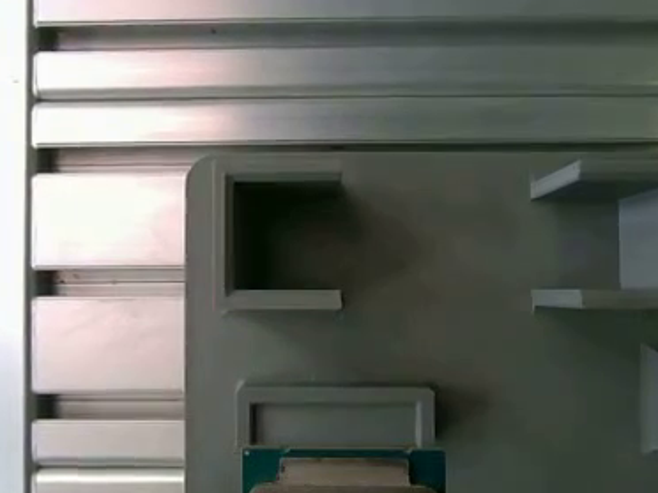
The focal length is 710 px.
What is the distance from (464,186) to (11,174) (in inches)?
5.73

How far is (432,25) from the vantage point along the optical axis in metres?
0.231

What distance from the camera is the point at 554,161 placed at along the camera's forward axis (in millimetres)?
223

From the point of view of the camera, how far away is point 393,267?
0.219 metres

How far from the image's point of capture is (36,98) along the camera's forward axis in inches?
9.01

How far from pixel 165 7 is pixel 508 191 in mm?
125

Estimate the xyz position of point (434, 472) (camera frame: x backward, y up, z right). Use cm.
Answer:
(-15.7, -5.1, 2.3)

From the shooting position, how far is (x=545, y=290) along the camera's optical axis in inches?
8.16

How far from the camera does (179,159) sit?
8.96 inches

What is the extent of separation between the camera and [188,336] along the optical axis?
8.52 inches

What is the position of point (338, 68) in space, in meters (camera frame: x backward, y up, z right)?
(-0.229, 0.058, 0.003)

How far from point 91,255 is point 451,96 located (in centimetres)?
12.7

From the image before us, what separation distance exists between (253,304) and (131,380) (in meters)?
0.068

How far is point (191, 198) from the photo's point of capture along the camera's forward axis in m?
0.220

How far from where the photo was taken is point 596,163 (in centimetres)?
18.4

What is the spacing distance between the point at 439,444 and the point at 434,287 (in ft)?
0.159

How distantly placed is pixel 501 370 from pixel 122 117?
145 mm

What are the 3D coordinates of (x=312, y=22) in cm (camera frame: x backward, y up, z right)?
(-22.8, 7.3, -0.6)
